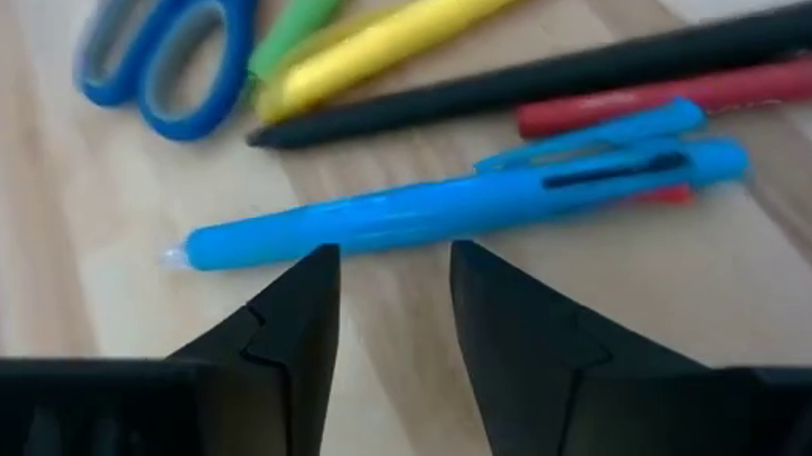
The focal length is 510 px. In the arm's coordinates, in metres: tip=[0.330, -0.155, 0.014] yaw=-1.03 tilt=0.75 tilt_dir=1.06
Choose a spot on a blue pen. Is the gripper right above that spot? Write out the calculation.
Blue pen: at (521, 191)
Spot straight below the gripper: (424, 275)
Offset right in the image ≈ 0.025 m
Offset up in the image ≈ 0.015 m
Image right, in the arm's axes = (cos(yaw), sin(yaw)) = (cos(-1.03), sin(-1.03)) = (0.515, -0.857)
Image up, in the arm's axes = (-sin(yaw), cos(yaw)) = (0.857, 0.515)
Move = offset right · image right + offset up · image up = 0.025 · (0.515, -0.857) + 0.015 · (0.857, 0.515) = (0.026, -0.014) m
New position = tip + move = (0.330, -0.155) + (0.026, -0.014) = (0.356, -0.169) m
Distance to move = √(0.026² + (-0.014)²) = 0.030 m
Lined up (within 0.02 m)? 0.030 ≥ 0.02, so no
